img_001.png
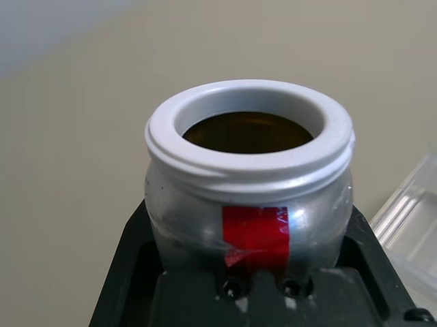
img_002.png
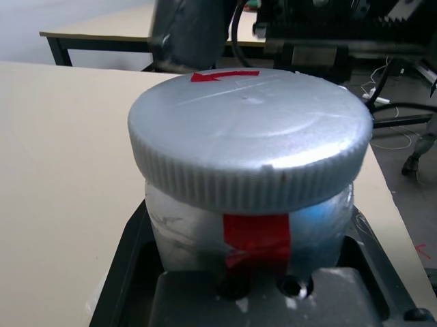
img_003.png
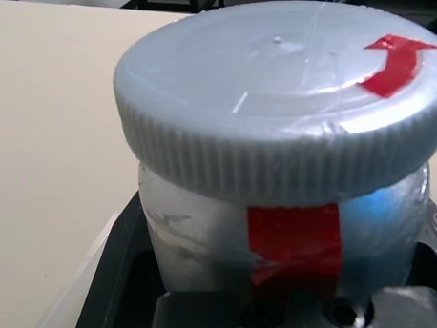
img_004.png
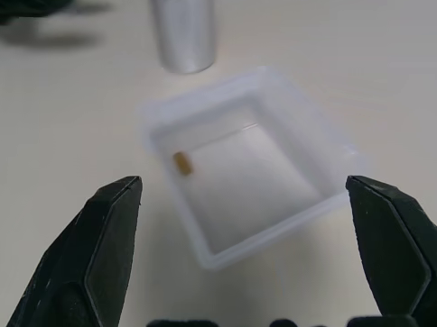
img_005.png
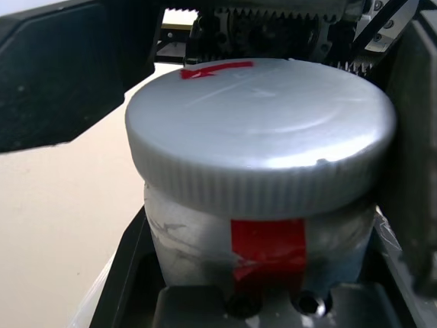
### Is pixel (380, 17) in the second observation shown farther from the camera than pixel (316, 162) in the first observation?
Yes

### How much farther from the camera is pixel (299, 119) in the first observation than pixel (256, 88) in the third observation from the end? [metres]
0.030

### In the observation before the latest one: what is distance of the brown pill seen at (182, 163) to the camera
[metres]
0.253

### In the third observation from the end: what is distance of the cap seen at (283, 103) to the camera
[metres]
0.055

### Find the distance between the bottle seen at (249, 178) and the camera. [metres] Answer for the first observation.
0.062

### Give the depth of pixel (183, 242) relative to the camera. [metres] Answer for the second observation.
0.067

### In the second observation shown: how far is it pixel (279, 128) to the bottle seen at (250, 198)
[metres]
0.019

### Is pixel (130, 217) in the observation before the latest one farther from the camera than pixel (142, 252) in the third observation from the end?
Yes

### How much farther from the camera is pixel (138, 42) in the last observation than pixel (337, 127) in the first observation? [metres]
0.030

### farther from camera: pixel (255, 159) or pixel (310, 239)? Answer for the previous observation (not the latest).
pixel (255, 159)

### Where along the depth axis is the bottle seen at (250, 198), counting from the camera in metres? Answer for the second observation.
0.053

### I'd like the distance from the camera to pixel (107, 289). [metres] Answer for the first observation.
0.069

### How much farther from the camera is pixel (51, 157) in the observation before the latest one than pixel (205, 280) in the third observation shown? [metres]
0.201

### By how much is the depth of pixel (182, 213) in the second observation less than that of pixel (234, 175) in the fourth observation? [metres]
0.181

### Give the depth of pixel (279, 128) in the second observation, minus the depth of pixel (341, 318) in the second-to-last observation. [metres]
-0.122

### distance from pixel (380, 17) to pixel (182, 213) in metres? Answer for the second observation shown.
0.131

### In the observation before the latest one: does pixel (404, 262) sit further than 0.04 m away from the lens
Yes

